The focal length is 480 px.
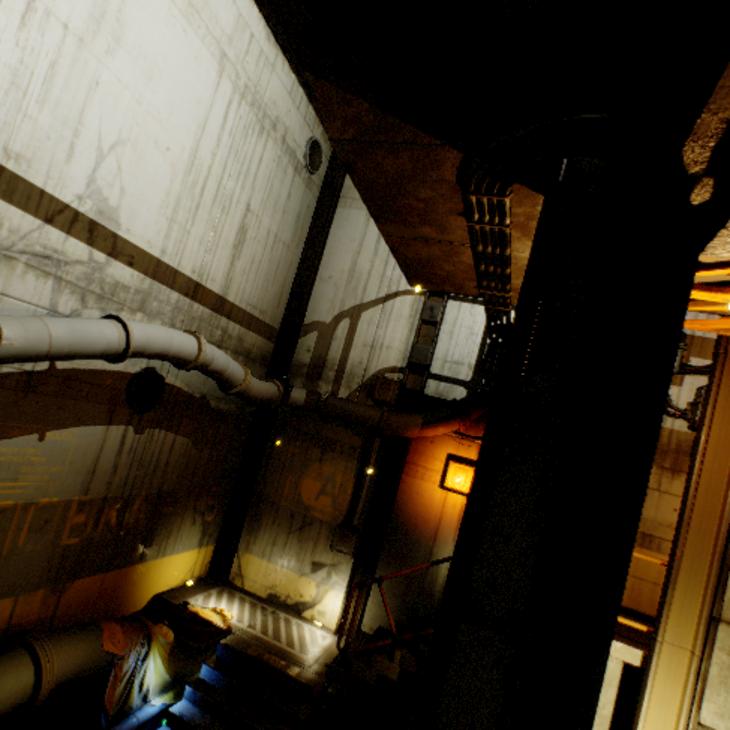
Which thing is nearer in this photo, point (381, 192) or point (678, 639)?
point (381, 192)

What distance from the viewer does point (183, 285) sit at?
8504 mm

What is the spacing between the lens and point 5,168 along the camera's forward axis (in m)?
5.40

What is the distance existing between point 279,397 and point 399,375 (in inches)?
111

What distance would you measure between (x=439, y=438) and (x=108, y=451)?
6.54 m

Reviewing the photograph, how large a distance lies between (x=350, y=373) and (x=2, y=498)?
714cm

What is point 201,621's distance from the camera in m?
9.13

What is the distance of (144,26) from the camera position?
6.75 metres

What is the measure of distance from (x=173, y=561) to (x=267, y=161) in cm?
869

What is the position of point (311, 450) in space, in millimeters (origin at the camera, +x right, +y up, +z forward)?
(-1323, -2052, 11345)

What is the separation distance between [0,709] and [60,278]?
210 inches

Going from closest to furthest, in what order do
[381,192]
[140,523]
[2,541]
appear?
1. [381,192]
2. [2,541]
3. [140,523]

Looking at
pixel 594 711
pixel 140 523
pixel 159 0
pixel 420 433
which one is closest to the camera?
pixel 594 711

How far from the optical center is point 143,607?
30.4 ft

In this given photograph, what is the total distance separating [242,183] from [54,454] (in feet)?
19.6

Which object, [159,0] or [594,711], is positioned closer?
[594,711]

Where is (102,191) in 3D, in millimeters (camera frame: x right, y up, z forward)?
(-3698, 2433, 6631)

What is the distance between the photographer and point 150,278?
25.4 ft

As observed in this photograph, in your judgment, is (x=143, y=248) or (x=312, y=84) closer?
(x=312, y=84)

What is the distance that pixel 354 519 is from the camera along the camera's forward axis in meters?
10.7

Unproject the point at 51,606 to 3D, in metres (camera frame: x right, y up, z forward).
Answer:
(-4.95, -3.81, 7.19)

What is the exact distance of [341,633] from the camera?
8523mm

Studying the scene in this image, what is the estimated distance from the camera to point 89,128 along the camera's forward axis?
20.6 ft
